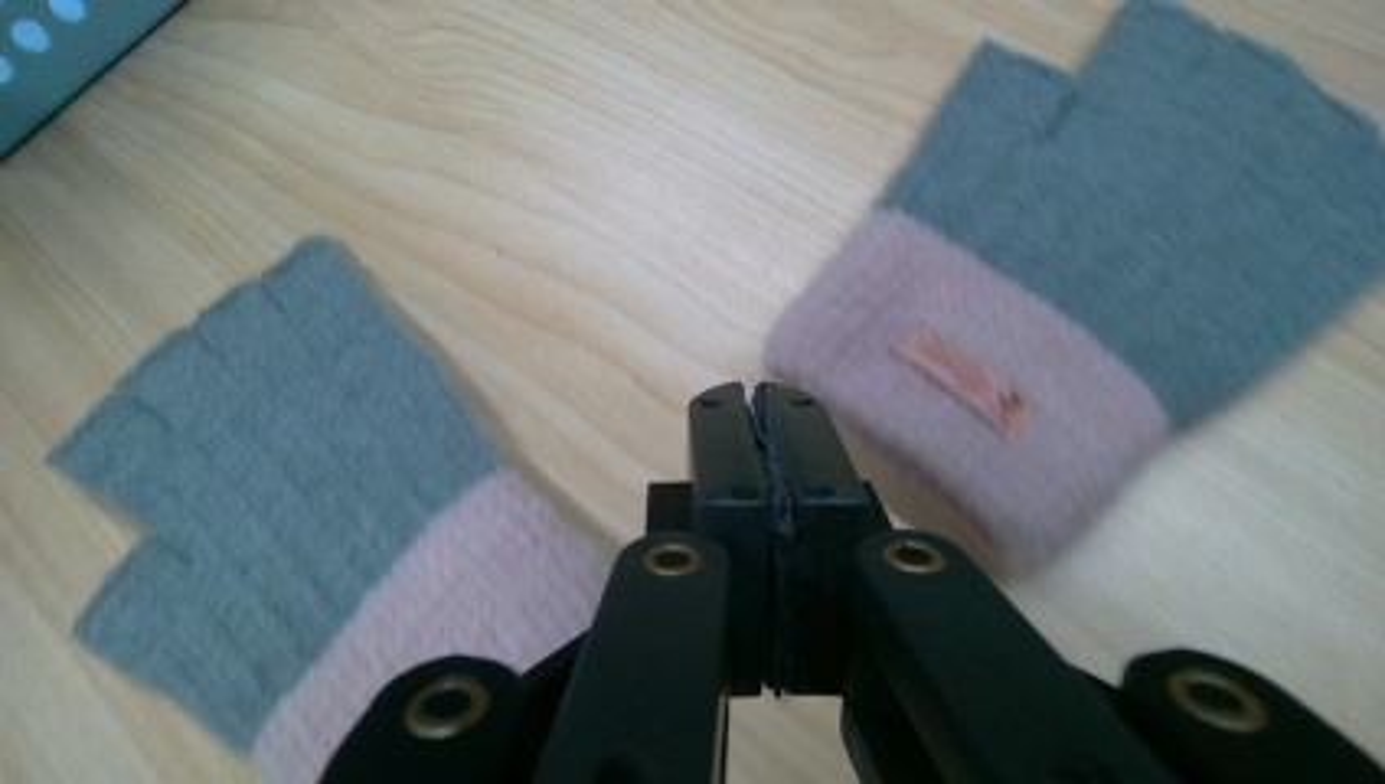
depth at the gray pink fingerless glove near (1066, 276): 17.5 cm.
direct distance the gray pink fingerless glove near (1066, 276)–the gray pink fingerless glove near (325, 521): 19.3 cm.
